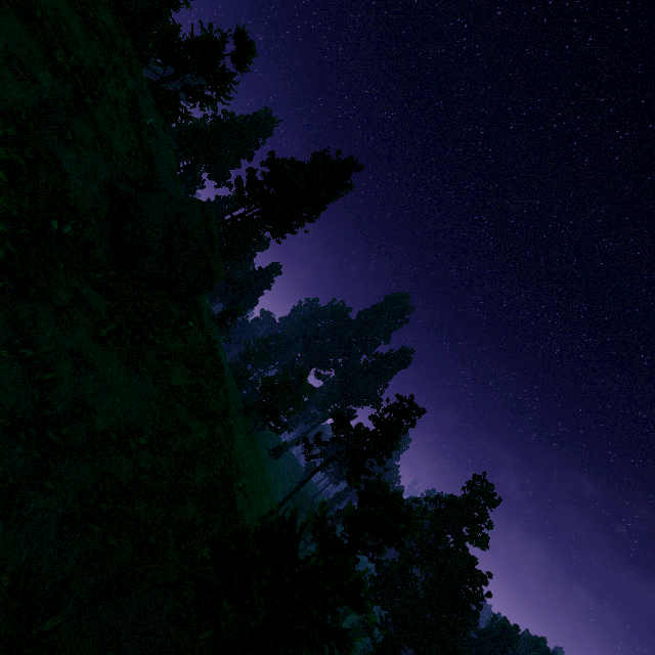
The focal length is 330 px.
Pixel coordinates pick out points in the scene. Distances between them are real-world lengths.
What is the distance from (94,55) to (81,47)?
565mm

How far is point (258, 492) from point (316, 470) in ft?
32.3

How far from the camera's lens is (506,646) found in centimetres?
7869

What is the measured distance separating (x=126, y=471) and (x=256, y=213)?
36.1 m

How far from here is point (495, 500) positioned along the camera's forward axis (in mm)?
62938

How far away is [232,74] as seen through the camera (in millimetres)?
25000

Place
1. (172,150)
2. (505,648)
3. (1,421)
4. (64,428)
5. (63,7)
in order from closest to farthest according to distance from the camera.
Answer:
(1,421) < (64,428) < (63,7) < (172,150) < (505,648)

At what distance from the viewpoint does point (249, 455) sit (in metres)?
45.3

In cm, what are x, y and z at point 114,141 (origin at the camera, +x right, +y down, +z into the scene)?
(-752, -654, 1154)

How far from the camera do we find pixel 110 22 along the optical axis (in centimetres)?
1166

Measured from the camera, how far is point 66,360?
8469 millimetres

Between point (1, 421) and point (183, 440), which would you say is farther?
point (183, 440)

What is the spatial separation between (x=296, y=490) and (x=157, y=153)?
35499mm

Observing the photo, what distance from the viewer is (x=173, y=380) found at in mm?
12883

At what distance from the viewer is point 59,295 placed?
8.61 m

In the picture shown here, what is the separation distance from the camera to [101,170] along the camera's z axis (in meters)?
10.9

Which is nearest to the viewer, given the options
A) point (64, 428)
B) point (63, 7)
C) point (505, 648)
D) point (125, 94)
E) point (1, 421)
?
point (1, 421)

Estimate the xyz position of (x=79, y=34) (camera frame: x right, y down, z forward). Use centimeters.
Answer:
(-761, -900, 1005)

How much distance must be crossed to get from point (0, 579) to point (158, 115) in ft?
61.7

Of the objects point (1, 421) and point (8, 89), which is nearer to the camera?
point (1, 421)

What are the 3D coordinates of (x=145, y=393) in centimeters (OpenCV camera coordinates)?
(-630, 229, 1136)

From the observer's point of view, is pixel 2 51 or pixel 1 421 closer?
pixel 1 421

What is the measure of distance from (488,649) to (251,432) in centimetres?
8315
